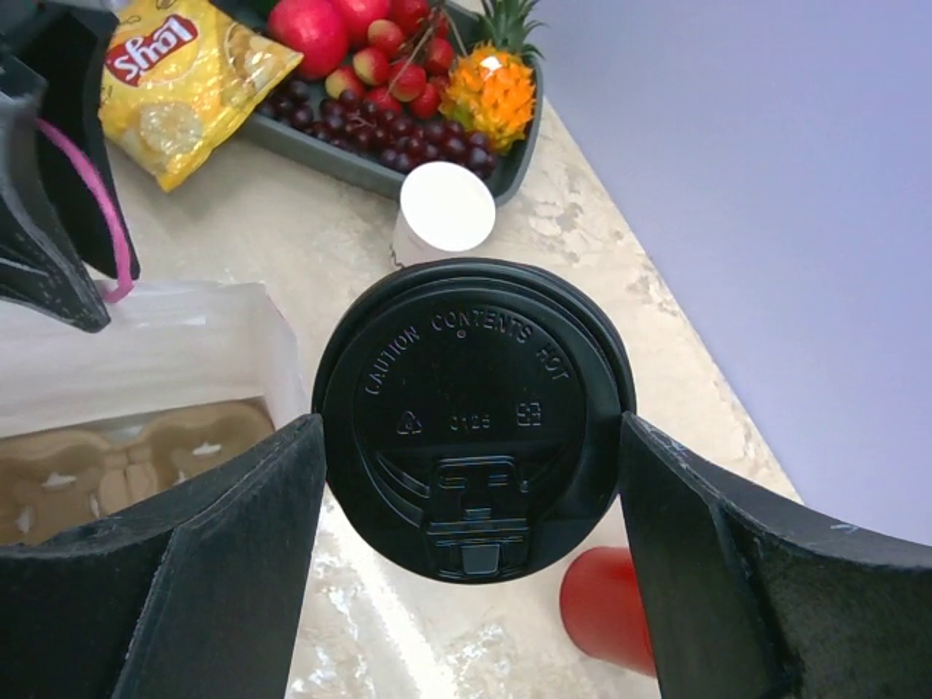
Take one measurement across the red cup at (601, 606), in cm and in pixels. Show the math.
True size ≈ 10.2 cm
Edges: (588, 550), (614, 662)
Apparent size = √((614 - 588)² + (662 - 550)²) = 115 px
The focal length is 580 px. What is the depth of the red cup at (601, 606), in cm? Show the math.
Depth = focal length · true size / apparent size = 580 · 10.2 / 115 = 51.4 cm
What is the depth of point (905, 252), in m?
0.505
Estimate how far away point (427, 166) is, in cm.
51.7
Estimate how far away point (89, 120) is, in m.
0.223
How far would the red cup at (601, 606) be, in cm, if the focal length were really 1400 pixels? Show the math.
Depth = focal length · true size / apparent size = 1400 · 10.2 / 115 = 124.2 cm
